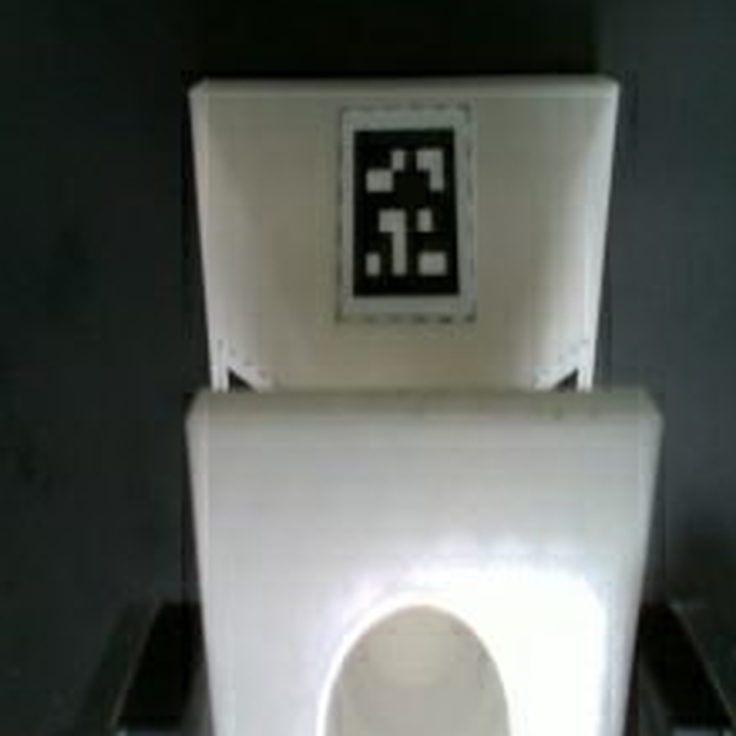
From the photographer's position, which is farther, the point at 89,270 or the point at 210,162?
the point at 89,270

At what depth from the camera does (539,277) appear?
9.2 centimetres

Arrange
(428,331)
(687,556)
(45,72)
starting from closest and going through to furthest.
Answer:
(428,331) → (45,72) → (687,556)

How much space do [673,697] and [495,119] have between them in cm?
5.6

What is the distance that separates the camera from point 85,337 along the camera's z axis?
0.424ft

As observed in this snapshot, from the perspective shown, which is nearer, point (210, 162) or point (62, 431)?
point (210, 162)

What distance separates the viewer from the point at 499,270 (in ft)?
0.300

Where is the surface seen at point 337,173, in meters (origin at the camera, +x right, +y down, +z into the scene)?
(-0.005, -0.019, 0.091)

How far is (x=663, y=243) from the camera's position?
12.3 cm

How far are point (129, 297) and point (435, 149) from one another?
78 mm

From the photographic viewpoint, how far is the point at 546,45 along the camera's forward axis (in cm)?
11.3

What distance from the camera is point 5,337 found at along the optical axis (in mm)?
129

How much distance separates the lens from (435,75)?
0.115 m

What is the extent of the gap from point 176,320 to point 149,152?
0.023 meters

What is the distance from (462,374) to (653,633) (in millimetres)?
36

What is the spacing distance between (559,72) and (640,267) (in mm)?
33

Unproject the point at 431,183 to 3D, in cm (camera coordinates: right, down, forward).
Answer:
(1.1, -1.8, 9.1)

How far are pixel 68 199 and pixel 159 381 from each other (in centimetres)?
3.0

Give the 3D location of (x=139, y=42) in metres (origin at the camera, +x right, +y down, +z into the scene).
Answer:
(-0.049, -0.039, 0.115)

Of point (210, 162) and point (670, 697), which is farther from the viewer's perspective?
point (210, 162)

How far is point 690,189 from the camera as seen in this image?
0.120m

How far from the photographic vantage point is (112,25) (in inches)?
4.49

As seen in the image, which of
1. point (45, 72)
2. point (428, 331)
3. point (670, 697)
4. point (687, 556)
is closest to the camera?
point (670, 697)
